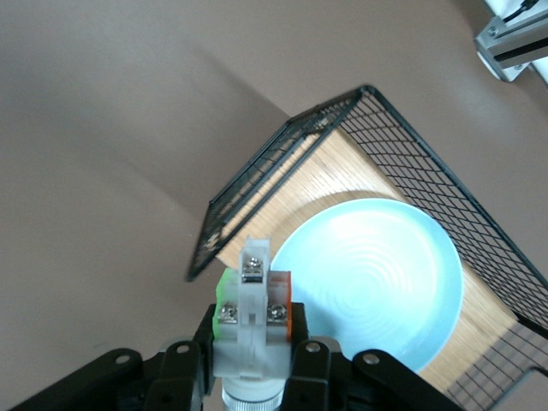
Query: What's the camera's distance to the point at x=30, y=389, in cm?
Result: From the viewpoint of this photo, the point at x=30, y=389 is 45.2 centimetres away.
Query: How much distance separates the camera from the point at x=297, y=354, in cm?
Result: The depth at the point at x=297, y=354 is 11.3 centimetres.
Query: How far into the scene is the point at x=128, y=33, counting from the camera, in cm?
Result: Along the camera's viewing axis, the point at x=128, y=33 is 38.9 centimetres out.
Query: Please report the distance between the lens and the point at x=507, y=90. (in cm)
Result: Looking through the camera, the point at x=507, y=90 is about 45.9 centimetres away.
Query: Estimate the camera's range to the point at x=272, y=178. (in cm)
Result: In camera coordinates, the point at x=272, y=178 has a depth of 28.5 centimetres.
Query: Along the viewing direction, how far away is the point at x=180, y=121, in cm?
Result: Measured from the camera, the point at x=180, y=121 is 41.4 centimetres away.
